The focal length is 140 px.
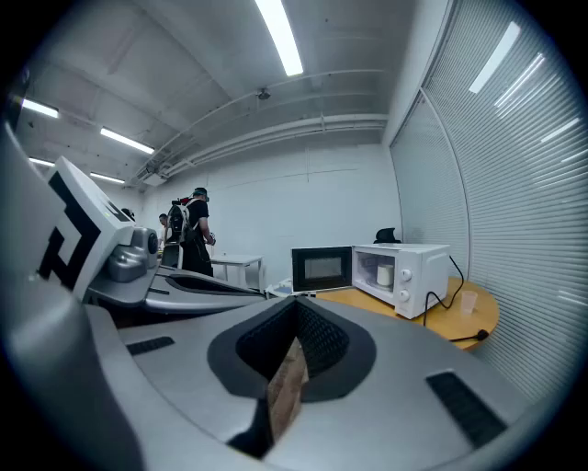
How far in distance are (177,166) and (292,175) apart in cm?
287.4

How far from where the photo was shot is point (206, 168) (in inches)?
118.00

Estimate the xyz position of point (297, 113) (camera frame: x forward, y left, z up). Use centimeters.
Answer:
(207.7, -2.5, 216.0)

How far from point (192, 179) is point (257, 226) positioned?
8.255 ft

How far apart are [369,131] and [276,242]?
2783 mm

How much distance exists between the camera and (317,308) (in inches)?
3.34

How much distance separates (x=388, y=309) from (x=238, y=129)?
350.3 cm

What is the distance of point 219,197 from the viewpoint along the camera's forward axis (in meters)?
2.81

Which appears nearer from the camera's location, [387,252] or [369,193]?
[387,252]

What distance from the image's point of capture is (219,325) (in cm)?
6.2

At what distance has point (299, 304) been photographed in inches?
3.78

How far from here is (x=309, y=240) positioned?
2.31 m

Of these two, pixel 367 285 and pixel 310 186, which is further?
pixel 310 186

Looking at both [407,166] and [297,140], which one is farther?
[297,140]

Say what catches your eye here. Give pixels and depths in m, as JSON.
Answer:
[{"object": "cup", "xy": [386, 273], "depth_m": 0.617}]

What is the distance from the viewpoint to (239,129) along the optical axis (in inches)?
93.69

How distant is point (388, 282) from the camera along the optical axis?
1.995 ft

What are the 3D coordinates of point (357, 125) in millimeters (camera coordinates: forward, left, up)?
(1796, -995, 1712)
